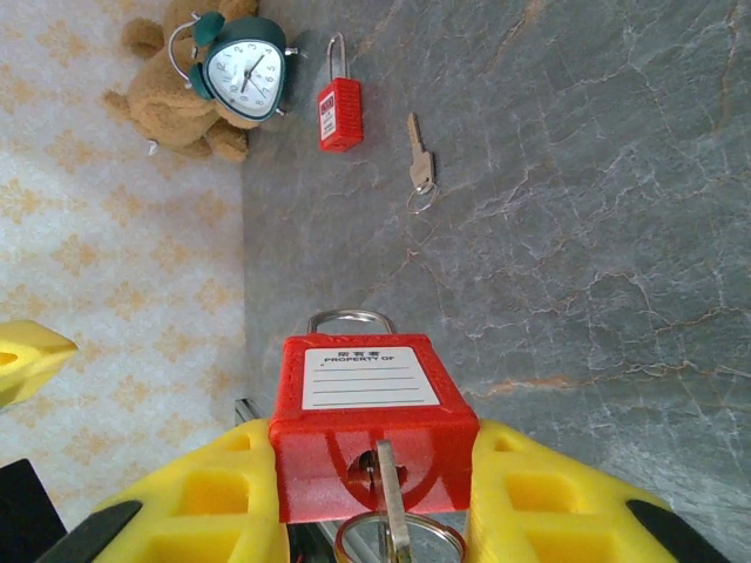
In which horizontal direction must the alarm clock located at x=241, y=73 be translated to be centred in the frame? right
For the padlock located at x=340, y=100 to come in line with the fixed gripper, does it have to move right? yep
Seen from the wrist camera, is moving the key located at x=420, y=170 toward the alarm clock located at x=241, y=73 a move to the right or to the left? left
